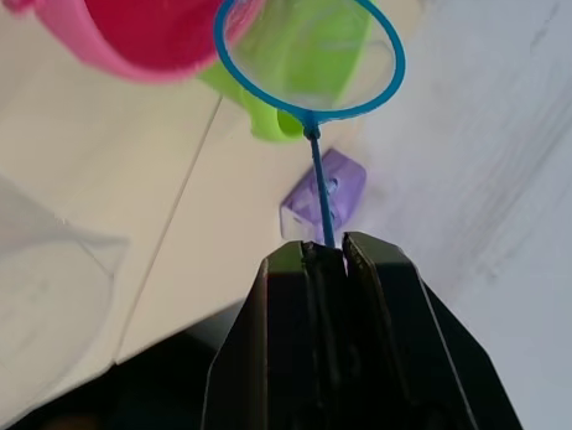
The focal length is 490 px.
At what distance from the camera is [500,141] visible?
27.66 inches

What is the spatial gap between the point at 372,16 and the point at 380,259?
0.157 metres

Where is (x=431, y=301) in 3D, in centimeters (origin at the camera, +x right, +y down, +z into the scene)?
(2.1, 1.2, 6.8)

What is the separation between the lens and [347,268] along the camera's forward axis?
8.1 cm

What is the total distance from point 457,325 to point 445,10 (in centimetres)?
74.6

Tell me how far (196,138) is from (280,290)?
1.208 feet

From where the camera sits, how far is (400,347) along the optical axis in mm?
60

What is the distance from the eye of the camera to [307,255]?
8.2cm

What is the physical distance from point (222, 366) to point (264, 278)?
0.015 m

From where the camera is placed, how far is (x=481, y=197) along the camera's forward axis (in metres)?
0.725

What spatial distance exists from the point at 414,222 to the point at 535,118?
22.8 cm

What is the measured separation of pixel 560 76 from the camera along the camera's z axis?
661 millimetres

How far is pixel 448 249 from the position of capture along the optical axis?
75.5 centimetres

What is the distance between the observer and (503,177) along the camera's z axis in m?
0.708

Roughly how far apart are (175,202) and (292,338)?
394mm

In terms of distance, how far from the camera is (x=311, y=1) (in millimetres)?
201

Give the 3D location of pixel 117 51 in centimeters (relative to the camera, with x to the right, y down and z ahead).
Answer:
(-6.2, -6.0, 18.0)

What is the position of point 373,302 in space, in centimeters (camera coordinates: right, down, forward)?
(1.2, 1.2, 6.7)
